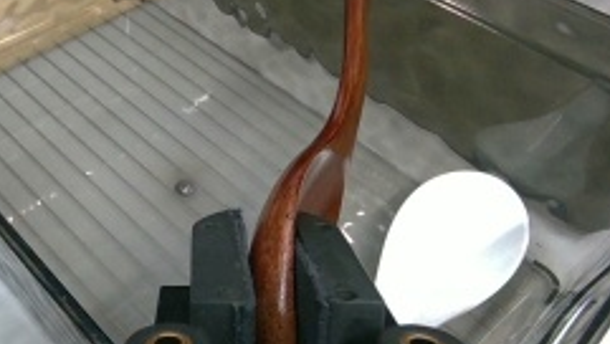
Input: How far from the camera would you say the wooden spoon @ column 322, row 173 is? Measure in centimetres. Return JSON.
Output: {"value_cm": 13.6}
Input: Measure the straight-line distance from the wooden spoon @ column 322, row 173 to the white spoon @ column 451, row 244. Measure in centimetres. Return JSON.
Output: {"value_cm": 8.1}
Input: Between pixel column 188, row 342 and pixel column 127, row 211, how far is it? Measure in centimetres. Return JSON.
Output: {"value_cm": 15.2}
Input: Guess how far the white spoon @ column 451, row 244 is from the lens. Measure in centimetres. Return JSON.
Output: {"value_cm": 19.8}
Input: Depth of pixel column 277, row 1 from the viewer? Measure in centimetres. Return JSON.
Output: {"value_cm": 25.2}
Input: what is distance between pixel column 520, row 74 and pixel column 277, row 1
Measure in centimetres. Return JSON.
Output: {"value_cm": 10.5}
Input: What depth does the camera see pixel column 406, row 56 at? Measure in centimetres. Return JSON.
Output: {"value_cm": 23.4}
